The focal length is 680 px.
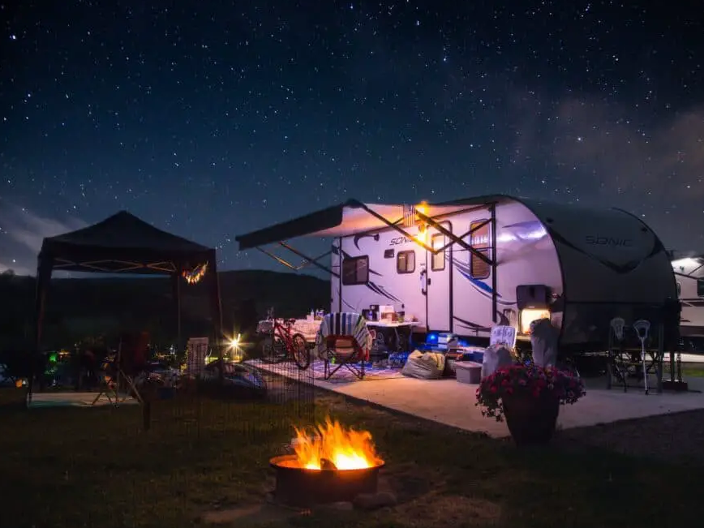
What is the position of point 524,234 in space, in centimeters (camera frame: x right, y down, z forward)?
(288, -49, 1122)

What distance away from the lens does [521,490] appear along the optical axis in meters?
4.53

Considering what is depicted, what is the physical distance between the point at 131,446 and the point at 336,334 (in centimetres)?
639

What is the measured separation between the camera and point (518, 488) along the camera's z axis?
4.58 metres

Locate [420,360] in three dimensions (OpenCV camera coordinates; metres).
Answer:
(1.16, 1.63, 11.41)

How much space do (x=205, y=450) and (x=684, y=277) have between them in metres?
12.7

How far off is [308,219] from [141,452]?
7068mm

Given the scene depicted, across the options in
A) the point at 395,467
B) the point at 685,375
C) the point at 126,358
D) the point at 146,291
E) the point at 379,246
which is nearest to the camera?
the point at 395,467

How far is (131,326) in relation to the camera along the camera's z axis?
75.4 ft

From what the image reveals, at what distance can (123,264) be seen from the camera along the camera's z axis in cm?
1153

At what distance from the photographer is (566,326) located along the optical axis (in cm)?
1042

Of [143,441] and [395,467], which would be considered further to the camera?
[143,441]

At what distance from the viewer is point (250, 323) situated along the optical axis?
841 inches

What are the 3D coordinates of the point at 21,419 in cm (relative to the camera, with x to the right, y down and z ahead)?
(-360, 170, 750)

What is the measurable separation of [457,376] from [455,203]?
311 centimetres

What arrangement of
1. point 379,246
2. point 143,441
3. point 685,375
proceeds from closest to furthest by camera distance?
point 143,441
point 685,375
point 379,246

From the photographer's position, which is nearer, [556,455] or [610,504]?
[610,504]

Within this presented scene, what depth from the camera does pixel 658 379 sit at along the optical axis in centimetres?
918

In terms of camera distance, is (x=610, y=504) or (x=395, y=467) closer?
(x=610, y=504)

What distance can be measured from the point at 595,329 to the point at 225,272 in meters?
49.6

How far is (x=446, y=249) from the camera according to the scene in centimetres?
1306

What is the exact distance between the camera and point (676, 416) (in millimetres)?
7373

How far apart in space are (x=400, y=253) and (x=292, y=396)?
554 cm
